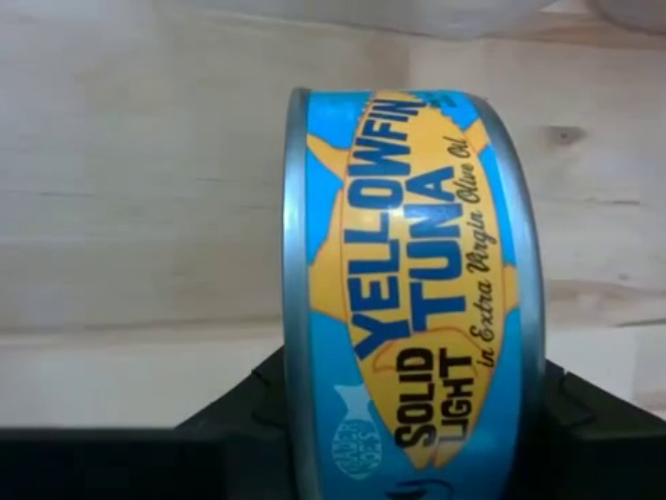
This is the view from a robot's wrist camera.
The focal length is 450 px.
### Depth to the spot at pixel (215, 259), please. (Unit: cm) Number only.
17.0

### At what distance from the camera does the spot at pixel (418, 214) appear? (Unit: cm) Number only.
5.8

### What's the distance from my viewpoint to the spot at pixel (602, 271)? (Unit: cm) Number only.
18.8

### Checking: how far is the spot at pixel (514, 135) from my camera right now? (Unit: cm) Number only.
17.6

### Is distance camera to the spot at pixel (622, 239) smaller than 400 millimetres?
Yes

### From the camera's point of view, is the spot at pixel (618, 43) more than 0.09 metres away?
Yes

